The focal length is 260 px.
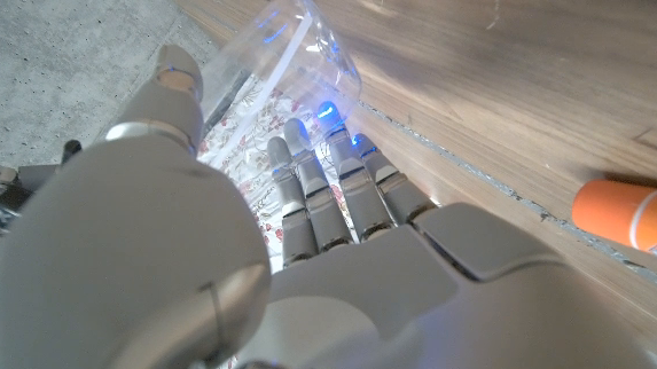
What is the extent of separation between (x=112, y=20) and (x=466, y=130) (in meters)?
0.83

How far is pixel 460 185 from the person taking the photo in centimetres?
31.6

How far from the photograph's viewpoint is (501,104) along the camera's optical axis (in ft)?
0.48

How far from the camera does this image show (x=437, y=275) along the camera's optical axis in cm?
6.4

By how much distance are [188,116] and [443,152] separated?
0.25 m

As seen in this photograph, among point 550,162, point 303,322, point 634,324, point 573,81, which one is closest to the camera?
point 303,322

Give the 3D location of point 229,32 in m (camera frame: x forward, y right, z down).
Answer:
(0.506, -0.193, -0.275)

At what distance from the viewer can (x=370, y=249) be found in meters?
0.07

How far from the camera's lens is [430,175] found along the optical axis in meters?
0.38

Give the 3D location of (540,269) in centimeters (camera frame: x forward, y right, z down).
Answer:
(6.0, 5.0, 1.8)

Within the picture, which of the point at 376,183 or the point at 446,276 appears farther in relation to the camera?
the point at 376,183

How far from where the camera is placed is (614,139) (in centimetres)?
11.4

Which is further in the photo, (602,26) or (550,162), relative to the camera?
(550,162)

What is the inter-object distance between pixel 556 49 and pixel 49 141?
0.98 m

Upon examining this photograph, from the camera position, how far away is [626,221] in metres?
0.12

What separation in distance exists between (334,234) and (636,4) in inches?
4.49

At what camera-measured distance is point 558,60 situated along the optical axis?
101 millimetres
